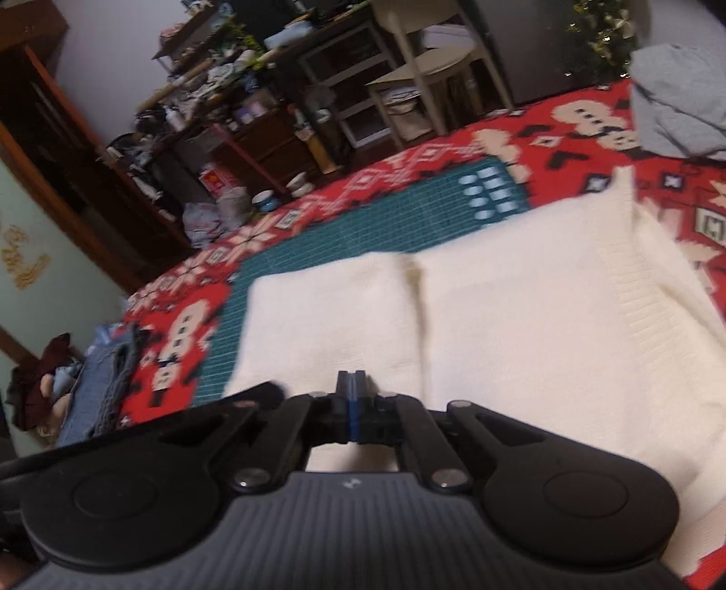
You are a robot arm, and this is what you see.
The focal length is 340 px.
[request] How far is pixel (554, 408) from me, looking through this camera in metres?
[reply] Pixel (554, 408) appears at a camera distance of 0.115 m.
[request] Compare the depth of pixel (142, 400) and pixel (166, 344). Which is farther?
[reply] Looking at pixel (142, 400) and pixel (166, 344), the one further back is pixel (166, 344).
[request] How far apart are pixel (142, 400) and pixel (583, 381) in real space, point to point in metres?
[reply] Straight-line distance, pixel (142, 400) to pixel (583, 381): 0.402 m.
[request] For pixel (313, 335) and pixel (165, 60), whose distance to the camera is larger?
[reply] As for pixel (313, 335) and pixel (165, 60), the farther away is pixel (165, 60).
